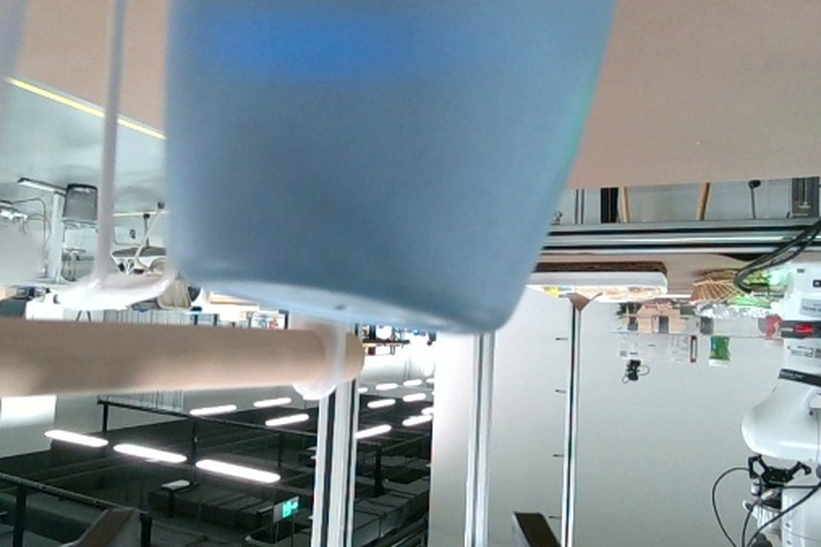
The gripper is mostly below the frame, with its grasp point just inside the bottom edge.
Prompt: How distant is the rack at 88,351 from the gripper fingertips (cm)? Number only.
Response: 7.9

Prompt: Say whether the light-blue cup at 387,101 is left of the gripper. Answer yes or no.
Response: no

